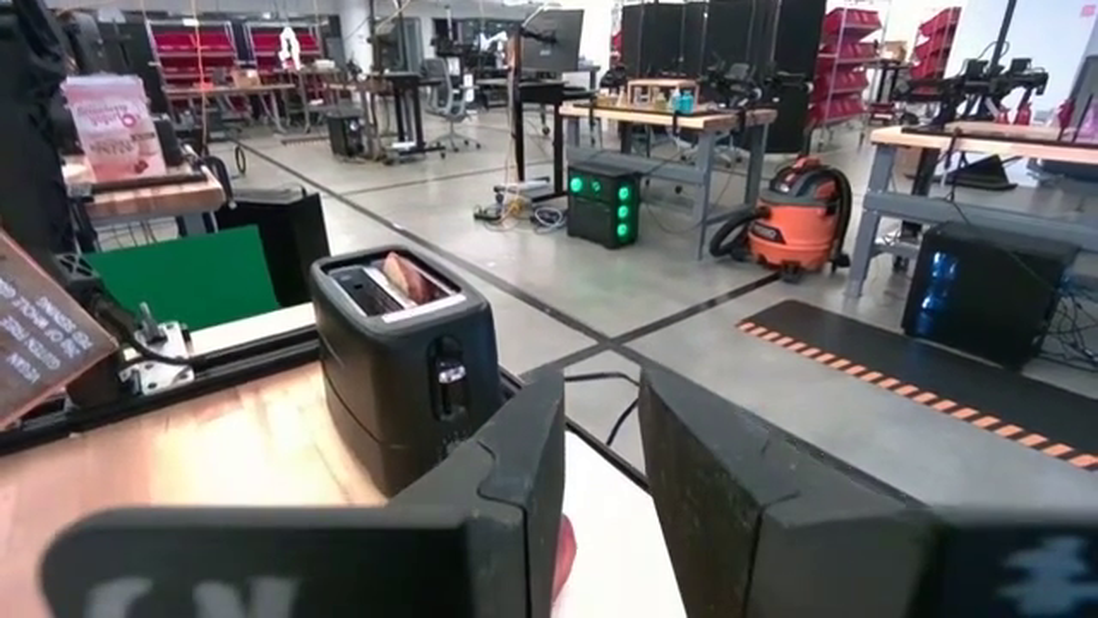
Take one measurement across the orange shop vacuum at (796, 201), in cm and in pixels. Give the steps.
Real span ≈ 64.0 cm
Endpoints: (774, 267), (812, 159)
Apparent span = √((812 - 774)² + (267 - 159)²) = 114 px
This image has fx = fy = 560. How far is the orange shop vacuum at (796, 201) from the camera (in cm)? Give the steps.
Depth = focal length × real span / apparent span = 560 × 64.0 / 114 = 314.4 cm
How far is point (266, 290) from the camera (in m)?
1.834
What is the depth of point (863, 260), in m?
2.804
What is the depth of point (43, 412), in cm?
59.8
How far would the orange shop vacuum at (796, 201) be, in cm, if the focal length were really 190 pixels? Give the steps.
Depth = focal length × real span / apparent span = 190 × 64.0 / 114 = 106.7 cm
